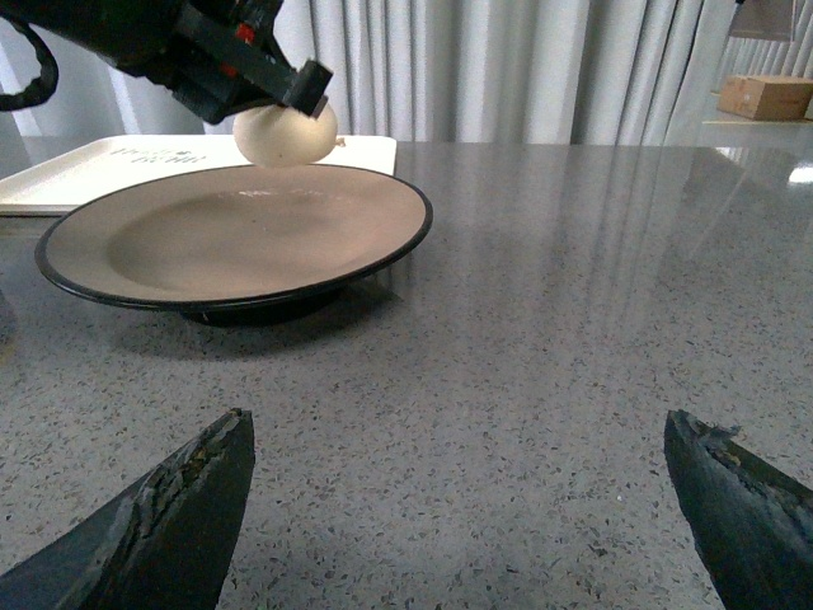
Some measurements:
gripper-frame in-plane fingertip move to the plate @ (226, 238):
left: 13.4 cm, down: 6.2 cm
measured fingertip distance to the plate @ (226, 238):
29.2 cm
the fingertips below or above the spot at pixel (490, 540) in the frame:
above
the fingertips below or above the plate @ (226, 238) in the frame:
below
